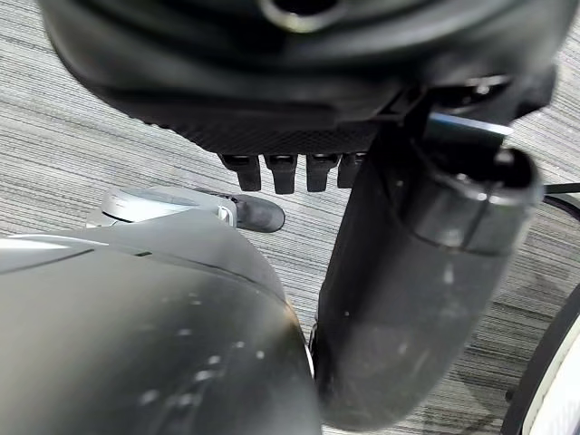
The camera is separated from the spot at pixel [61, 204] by 20.0 inches.
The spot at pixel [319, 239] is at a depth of 23.2 inches.
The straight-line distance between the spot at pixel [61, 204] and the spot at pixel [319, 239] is 19.5 inches.
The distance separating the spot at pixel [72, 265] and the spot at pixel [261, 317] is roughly 2.5 inches.
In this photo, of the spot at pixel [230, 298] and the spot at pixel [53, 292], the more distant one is the spot at pixel [230, 298].
